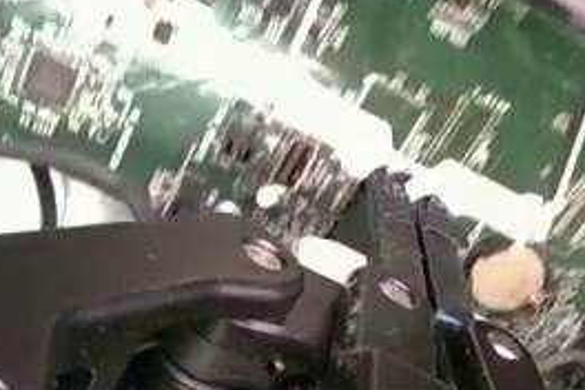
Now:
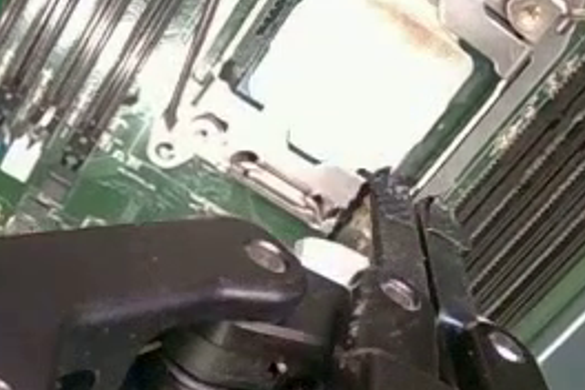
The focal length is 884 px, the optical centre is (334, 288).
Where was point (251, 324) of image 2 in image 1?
moved
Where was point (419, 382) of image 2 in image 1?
on the gripper
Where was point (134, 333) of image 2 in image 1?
on the gripper
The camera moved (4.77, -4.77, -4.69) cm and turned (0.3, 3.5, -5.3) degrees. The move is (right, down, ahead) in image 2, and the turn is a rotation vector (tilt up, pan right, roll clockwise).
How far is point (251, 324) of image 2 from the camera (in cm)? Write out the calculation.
Match in image 1: it moved, so can't triangulate
Depth by eye ≈ 10.6 cm
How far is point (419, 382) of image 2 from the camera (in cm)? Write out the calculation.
Match in image 1: it moves with the camera, so can't triangulate
Depth by eye ≈ 9.7 cm
